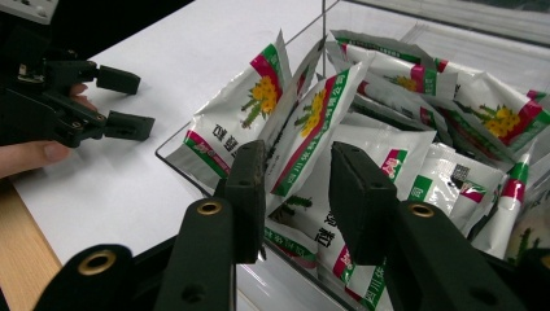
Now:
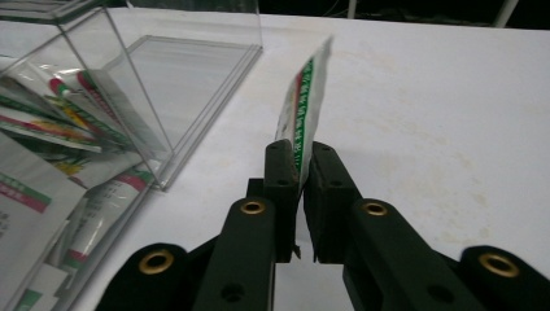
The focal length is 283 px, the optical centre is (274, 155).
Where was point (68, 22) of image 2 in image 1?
out of view
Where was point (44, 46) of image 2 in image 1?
out of view
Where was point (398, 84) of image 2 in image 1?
out of view
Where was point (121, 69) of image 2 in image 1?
out of view
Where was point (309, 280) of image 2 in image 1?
out of view
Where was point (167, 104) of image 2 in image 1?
hidden
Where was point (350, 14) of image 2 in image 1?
out of view
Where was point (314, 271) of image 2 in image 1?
out of view
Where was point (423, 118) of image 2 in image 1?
out of view
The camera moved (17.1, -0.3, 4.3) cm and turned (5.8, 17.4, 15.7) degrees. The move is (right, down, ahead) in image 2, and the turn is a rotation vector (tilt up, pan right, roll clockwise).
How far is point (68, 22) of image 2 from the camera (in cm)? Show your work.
In image 1: out of view, so can't triangulate
Estimated depth ≈ 10.4 cm
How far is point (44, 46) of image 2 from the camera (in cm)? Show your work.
In image 1: out of view, so can't triangulate
Estimated depth ≈ 11.7 cm
